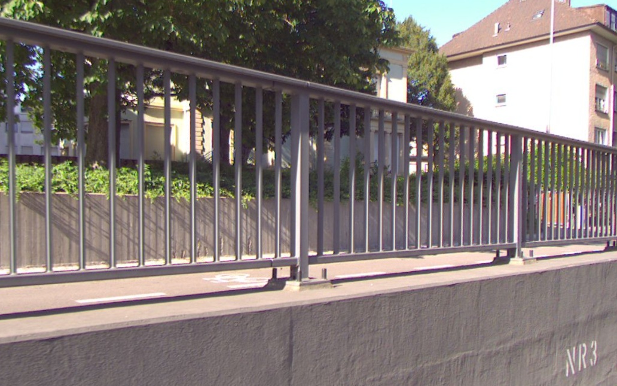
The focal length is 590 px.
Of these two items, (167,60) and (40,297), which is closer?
(167,60)

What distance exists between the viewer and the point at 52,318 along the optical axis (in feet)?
15.8

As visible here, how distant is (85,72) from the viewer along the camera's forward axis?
7.26 ft

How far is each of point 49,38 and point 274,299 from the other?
4466 mm

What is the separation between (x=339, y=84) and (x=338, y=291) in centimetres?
407

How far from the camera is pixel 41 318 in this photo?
4761mm

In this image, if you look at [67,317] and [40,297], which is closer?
[67,317]

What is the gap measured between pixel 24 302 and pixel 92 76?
4017 millimetres

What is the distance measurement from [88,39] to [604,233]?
5488mm

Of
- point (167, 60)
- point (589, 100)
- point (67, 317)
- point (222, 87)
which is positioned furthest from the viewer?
point (589, 100)

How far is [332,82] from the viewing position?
314 cm

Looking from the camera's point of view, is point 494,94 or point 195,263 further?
point 494,94

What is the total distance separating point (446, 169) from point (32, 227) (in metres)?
5.53

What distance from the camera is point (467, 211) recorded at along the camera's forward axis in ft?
13.8

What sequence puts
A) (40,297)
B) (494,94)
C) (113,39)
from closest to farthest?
1. (113,39)
2. (40,297)
3. (494,94)

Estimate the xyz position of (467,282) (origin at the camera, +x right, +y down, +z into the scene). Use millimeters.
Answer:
(903, 501, 3511)

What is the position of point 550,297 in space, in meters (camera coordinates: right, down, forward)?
(1.68, 0.71, 4.32)

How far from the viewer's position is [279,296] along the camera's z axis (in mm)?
6323

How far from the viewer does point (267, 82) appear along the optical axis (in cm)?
292

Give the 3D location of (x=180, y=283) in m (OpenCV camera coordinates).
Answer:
(-1.55, 1.04, 6.98)

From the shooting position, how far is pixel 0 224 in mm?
6991

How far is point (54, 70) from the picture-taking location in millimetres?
2125

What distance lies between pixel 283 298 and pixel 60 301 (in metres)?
2.28
